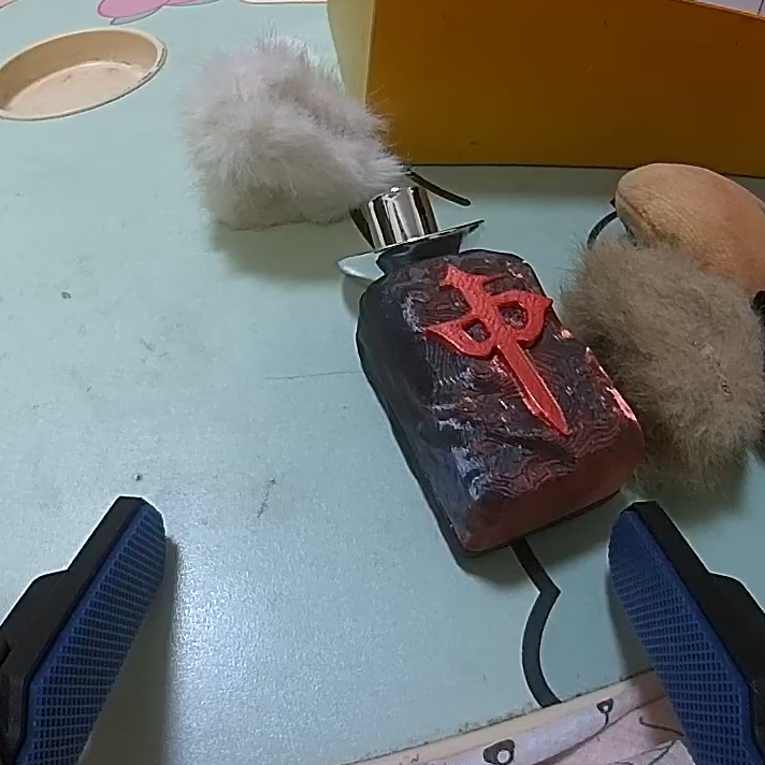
* **the dark red-patterned pouch camera distance (millimetres):** 114
* **the dark red-patterned pouch width estimate (millimetres):** 40
* **the dark red-patterned pouch real-world length (millimetres):** 58
* **the tan plush at (670, 203)/the grey fluffy pom at (670, 329) closer to camera:** grey fluffy pom
